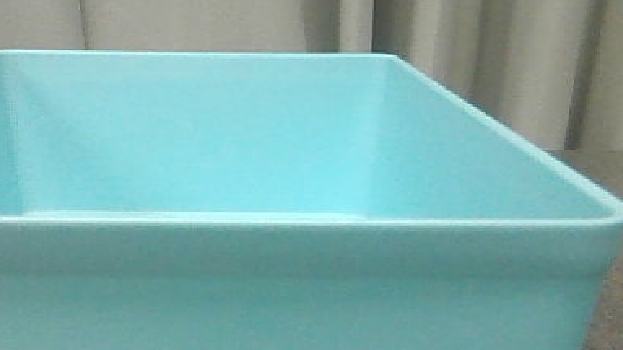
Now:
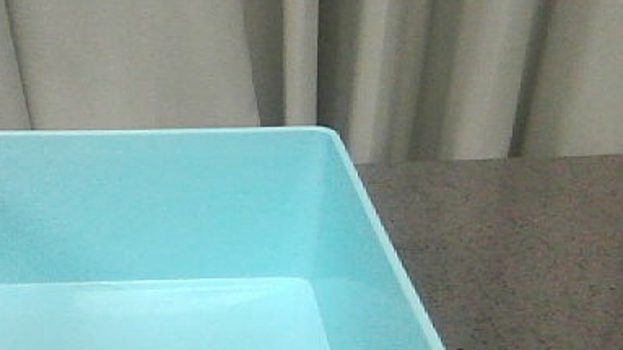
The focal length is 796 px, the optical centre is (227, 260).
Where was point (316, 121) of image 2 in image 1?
hidden
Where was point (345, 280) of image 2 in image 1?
[408, 173]
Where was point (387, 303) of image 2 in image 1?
[458, 144]
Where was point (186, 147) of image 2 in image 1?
[247, 69]
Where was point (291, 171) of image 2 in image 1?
[351, 99]
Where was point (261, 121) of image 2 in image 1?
hidden
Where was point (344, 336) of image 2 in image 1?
hidden
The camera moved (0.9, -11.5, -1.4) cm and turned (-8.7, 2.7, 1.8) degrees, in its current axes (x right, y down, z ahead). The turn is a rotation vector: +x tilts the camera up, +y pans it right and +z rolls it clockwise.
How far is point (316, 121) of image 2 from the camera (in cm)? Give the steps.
Same point in image 1: hidden, so can't triangulate
Depth ≈ 69.0 cm
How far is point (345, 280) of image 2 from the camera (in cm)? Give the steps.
Same point in image 1: (408, 173)
Lens distortion: small
Corrected for the turn = (408, 173) rotated by (8.7, -2.7, -1.8) degrees = (369, 44)
Parallax in y = 44 − 280 = -236 px
Pixels from centre = 44 − 260 = -216 px
Depth = (focal length × move down − pixels from centre × move ahead) ÷ parallax = (796 × (-11.5) − (-216) × (-1.4)) ÷ (-236) = (-9154 − 302.4) ÷ (-236) = -9456.4 ÷ (-236) = 40.1 cm
